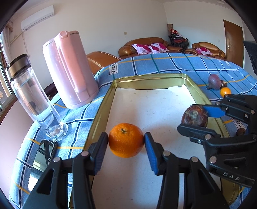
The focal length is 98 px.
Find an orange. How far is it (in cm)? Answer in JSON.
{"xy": [126, 139], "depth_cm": 10.5}
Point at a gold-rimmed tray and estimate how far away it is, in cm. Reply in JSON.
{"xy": [103, 106], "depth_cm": 18.4}
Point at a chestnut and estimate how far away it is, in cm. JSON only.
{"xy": [195, 115], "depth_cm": 10.6}
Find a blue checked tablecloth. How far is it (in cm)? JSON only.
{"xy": [185, 64], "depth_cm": 30.1}
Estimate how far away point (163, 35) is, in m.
2.863
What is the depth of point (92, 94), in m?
0.298
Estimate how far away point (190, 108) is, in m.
0.114
